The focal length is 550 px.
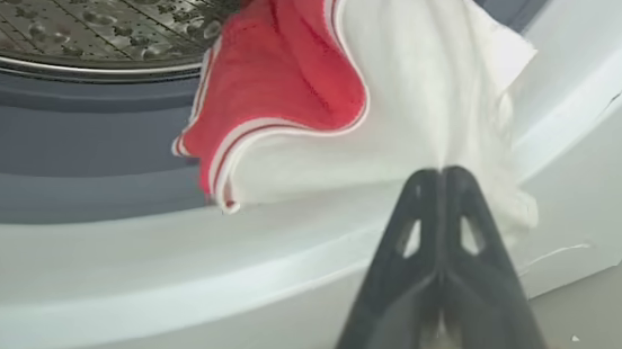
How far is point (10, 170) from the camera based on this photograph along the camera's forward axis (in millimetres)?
240

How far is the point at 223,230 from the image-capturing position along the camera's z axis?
298 mm

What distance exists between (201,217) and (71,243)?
5.4 centimetres

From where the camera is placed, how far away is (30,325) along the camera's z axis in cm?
30.8

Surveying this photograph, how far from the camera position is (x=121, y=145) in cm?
27.3

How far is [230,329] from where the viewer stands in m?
0.350

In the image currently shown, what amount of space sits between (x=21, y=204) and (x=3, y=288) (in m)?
0.066

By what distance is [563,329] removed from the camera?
1.703 ft

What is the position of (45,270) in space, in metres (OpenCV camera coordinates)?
(-0.117, 0.044, 0.290)

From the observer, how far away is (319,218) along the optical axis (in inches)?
12.16

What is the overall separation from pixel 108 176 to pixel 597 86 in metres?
0.230

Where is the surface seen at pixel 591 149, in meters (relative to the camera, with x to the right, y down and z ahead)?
(0.160, -0.014, 0.295)

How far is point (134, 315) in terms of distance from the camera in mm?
323

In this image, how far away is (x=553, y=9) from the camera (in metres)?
0.213

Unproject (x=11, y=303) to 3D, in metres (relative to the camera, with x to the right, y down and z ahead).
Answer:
(-0.137, 0.060, 0.302)

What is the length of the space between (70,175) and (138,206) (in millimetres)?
30
